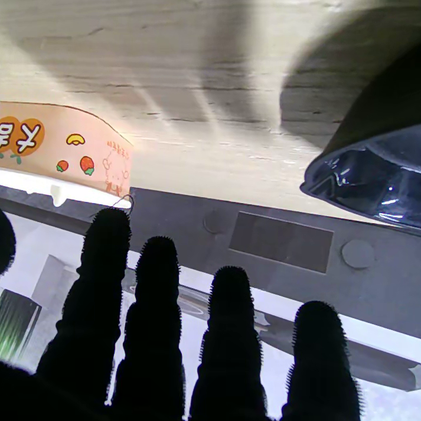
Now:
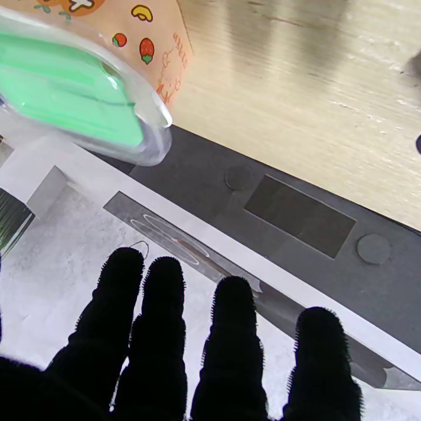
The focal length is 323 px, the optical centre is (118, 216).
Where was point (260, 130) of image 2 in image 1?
[210, 184]
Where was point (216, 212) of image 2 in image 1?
[205, 256]
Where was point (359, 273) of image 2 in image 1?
[353, 280]
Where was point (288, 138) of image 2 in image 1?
[235, 185]
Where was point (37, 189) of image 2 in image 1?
[38, 280]
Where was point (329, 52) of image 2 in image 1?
[223, 131]
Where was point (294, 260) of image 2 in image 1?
[289, 283]
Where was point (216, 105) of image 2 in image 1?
[167, 173]
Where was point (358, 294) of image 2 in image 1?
[359, 300]
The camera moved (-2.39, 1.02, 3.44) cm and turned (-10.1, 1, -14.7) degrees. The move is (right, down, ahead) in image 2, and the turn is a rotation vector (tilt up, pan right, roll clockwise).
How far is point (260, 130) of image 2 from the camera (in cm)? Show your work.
In image 1: (210, 184)
Lens distortion: small
Without the rotation = (210, 184) rotated by (10.1, -1, 14.7) degrees = (219, 150)
Disparity in x = 219 − 260 = -41 px
Pixels from centre = 219 − 118 = 101 px
Depth = (focal length × move right − pixels from centre × move ahead) ÷ disparity = (323 × (-2.39) − 101 × 3.44) ÷ (-41) = (-771.97 − 347.44) ÷ (-41) = -1119.41 ÷ (-41) = 27.3 cm
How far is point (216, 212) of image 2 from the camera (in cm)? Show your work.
In image 1: (205, 256)
Lens distortion: small
Without the rotation = (205, 256) rotated by (10.1, -1, 14.7) degrees = (192, 219)
Disparity in x = 192 − 216 = -24 px
Pixels from centre = 192 − 118 = 74 px
Depth = (focal length × move right − pixels from centre × move ahead) ÷ disparity = (323 × (-2.39) − 74 × 3.44) ÷ (-24) = (-771.97 − 254.56) ÷ (-24) = -1026.53 ÷ (-24) = 42.8 cm
